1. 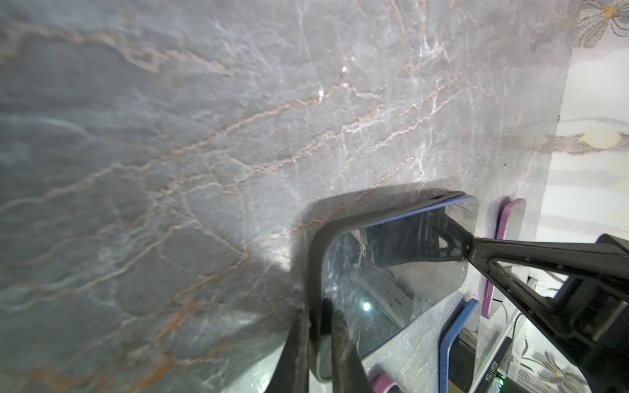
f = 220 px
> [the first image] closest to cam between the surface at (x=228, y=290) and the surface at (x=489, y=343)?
The surface at (x=228, y=290).
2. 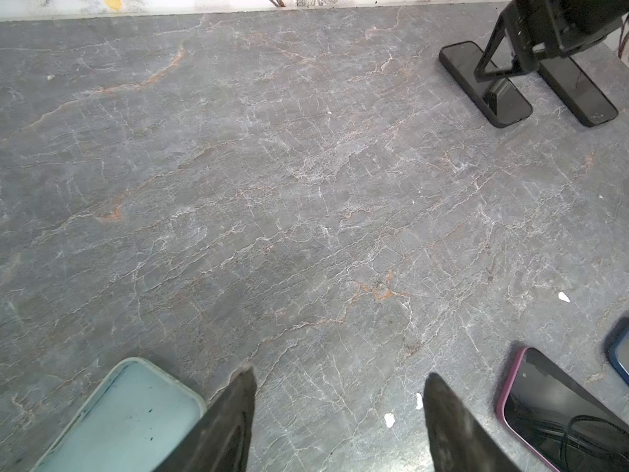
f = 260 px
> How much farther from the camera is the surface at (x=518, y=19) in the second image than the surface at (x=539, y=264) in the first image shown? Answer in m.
0.103 m.
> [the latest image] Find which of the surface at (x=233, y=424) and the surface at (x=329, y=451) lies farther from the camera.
The surface at (x=329, y=451).
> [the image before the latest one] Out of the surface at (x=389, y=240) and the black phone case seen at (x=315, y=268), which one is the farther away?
The surface at (x=389, y=240).
